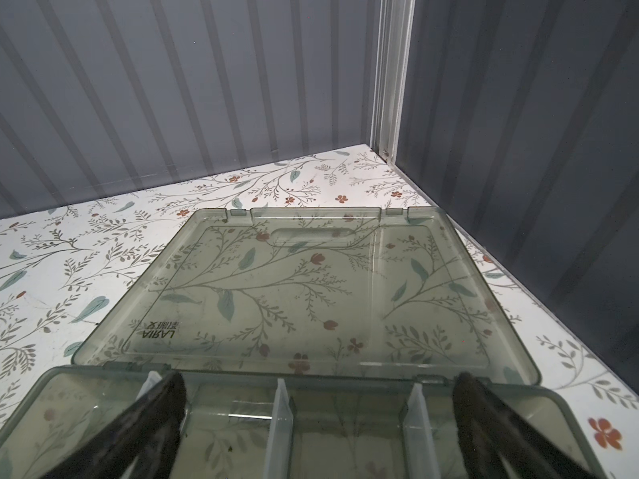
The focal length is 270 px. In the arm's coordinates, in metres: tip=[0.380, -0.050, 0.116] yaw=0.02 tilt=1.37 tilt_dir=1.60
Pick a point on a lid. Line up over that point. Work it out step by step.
Lid: at (311, 290)
Spot straight below the gripper: (324, 472)
Error right in the image: about -0.009 m
Error up in the image: about 0.128 m
Image right, in the arm's axes = (cos(yaw), sin(yaw)) = (cos(0.02), sin(0.02)) = (1.000, 0.020)
Image up, in the arm's axes = (-sin(yaw), cos(yaw)) = (-0.020, 1.000)
Move = error right * image right + error up * image up = -0.009 * (1.000, 0.020) + 0.128 * (-0.020, 1.000) = (-0.012, 0.128) m
Goal = tip + move = (0.380, -0.050) + (-0.012, 0.128) = (0.368, 0.078) m
Distance to move = sqrt((-0.012)^2 + 0.128^2) = 0.129 m
Lined up already (within 0.02 m)? 0.129 >= 0.02, so no
